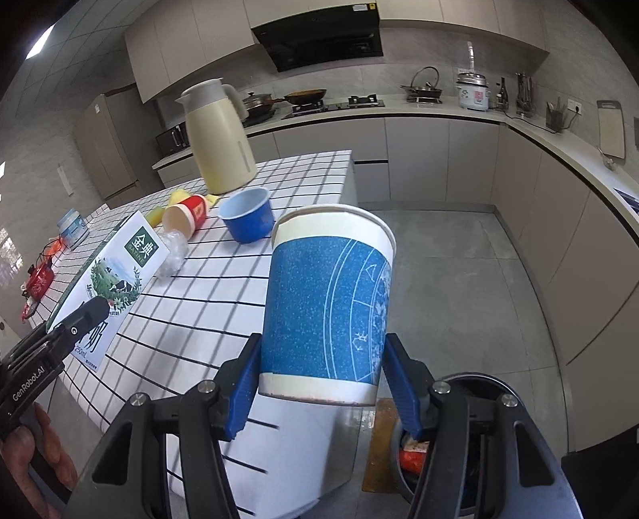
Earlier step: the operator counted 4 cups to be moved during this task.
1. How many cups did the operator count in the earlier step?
4 cups
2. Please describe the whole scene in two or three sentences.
A gripper is holding a cup in a kitchen with grey cabinets, a long curved counter and a stove under a black range hood. Next to it is a table with a white grid-patterned top, holding a cream jug, other cups and a printed box or bag. A bin stands on the grey tiled floor below.
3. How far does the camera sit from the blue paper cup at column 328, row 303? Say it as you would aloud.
Eight centimetres.
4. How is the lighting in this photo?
The kitchen is brightly and fairly evenly lit.
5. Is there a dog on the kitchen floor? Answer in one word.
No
